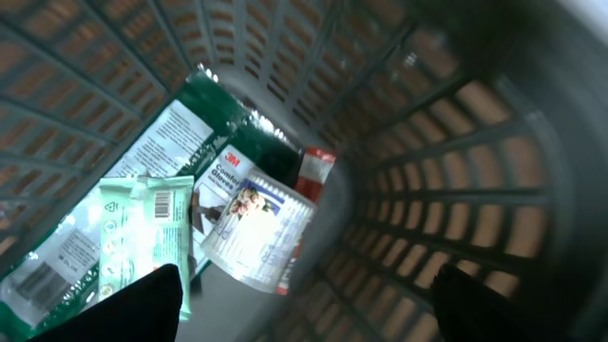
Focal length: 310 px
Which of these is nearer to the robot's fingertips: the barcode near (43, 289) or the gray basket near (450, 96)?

the gray basket

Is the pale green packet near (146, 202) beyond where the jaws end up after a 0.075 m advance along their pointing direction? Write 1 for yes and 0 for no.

1

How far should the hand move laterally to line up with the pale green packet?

left: 0.150 m

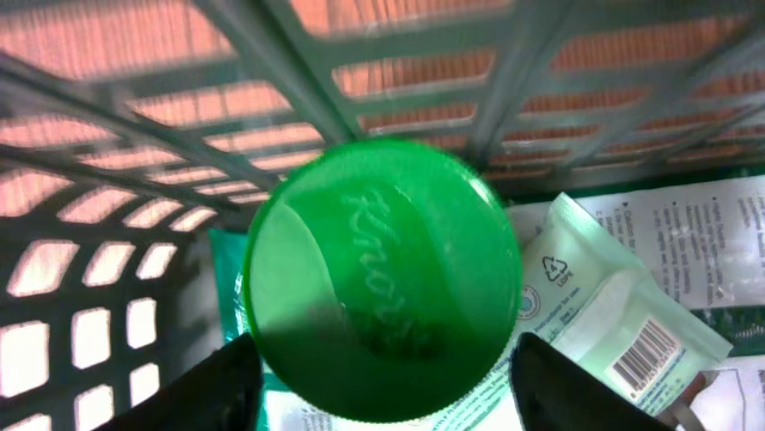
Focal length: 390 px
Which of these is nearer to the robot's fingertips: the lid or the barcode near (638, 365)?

the lid

